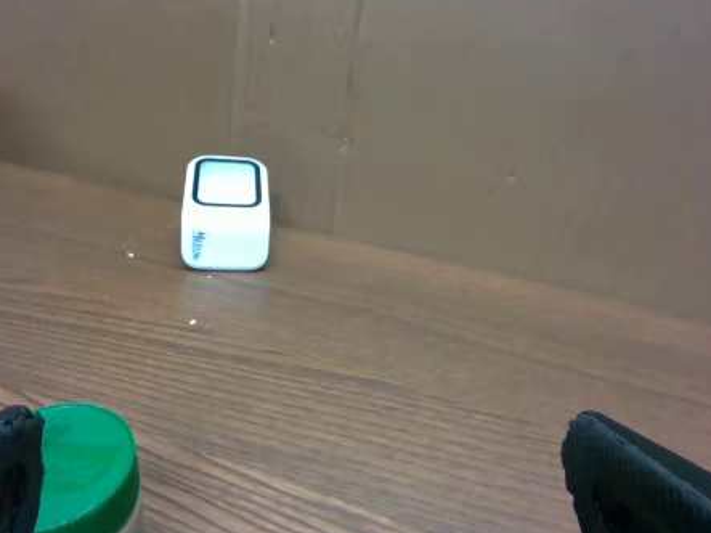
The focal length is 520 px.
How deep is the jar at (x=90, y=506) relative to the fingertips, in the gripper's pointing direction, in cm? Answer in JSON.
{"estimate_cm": 5.7}
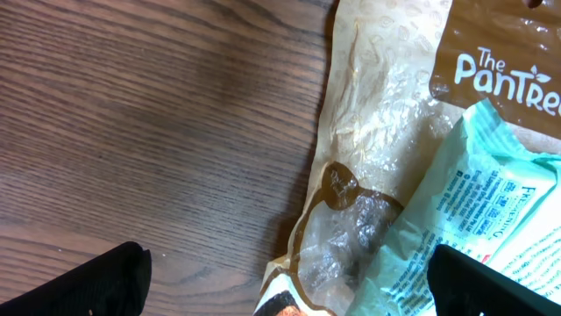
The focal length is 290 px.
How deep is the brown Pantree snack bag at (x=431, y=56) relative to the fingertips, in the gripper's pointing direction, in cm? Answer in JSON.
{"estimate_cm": 4.9}
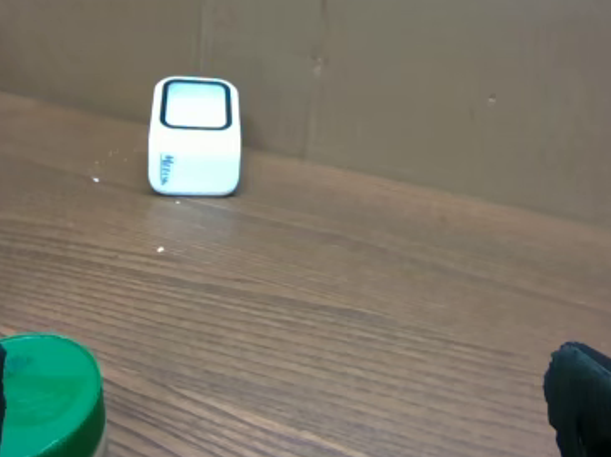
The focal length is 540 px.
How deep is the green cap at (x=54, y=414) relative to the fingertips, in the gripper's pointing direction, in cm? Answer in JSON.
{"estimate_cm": 7.5}
